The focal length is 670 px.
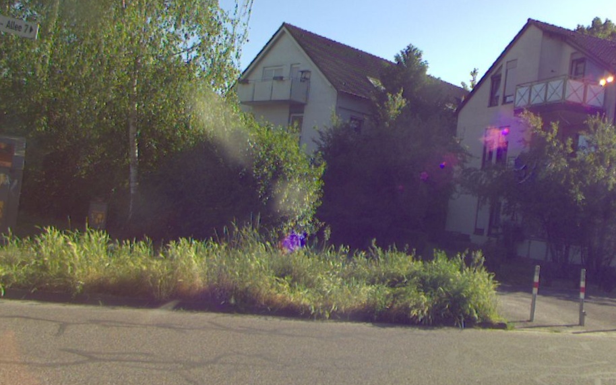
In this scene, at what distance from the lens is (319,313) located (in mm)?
9216

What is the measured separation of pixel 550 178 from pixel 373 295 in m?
13.6

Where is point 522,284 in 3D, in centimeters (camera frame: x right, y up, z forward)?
(551, -226, 1661)

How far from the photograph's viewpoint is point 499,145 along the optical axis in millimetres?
28153

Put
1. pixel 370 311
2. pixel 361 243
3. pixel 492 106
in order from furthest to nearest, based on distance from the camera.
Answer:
1. pixel 492 106
2. pixel 361 243
3. pixel 370 311

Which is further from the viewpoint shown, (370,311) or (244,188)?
(244,188)

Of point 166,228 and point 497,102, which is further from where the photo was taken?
point 497,102

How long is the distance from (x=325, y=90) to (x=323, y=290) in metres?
26.2

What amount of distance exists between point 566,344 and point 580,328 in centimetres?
211

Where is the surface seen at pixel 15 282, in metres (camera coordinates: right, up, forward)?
(-3.53, -1.05, 8.43)

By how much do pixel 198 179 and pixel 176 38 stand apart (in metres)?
2.71

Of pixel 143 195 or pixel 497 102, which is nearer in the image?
pixel 143 195

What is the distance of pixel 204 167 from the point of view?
13818 mm

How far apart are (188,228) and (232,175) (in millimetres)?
1401

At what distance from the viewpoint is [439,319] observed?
9.92 meters

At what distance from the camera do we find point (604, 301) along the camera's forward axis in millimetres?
15246

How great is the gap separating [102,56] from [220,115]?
316cm

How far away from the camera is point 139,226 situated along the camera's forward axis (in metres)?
14.0

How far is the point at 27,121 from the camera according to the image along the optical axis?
680 inches

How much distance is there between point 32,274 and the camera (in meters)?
8.77

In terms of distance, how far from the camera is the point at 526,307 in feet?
41.3

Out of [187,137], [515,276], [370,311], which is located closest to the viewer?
[370,311]

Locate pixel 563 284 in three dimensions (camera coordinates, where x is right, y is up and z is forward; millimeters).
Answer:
(7225, -2519, 18225)
